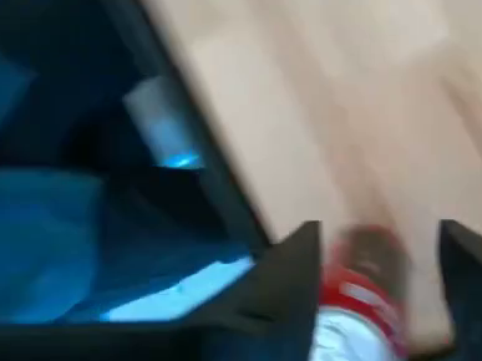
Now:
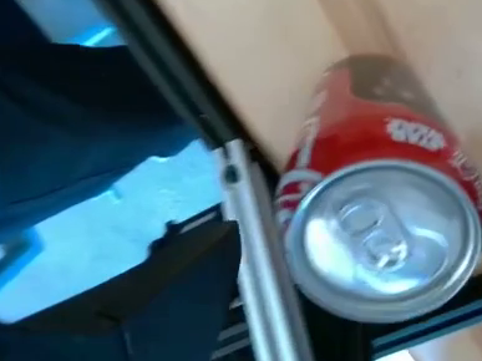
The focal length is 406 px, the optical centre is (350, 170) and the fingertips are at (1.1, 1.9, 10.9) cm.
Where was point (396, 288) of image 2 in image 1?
out of view
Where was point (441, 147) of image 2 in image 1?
[382, 307]
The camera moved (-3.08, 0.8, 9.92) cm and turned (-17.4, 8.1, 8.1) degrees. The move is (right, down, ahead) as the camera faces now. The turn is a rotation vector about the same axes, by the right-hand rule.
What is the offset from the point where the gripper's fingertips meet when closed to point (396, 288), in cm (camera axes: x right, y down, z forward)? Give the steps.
In image 1: out of view, so can't triangulate
Depth ≈ 12.1 cm
Right of the camera = (x - centre x) × depth / focal length = (396 - 350) × 12.1 / 406 = 1.4 cm
Down from the camera = (y - centre y) × depth / focal length = (288 - 170) × 12.1 / 406 = 3.5 cm
From the fingertips = (right, down, depth) - fingertips = (1.4, 3.5, 12.1) - (1.1, 1.9, 10.9) = (0.3, 1.6, 1.2) cm
Between the fingers? no
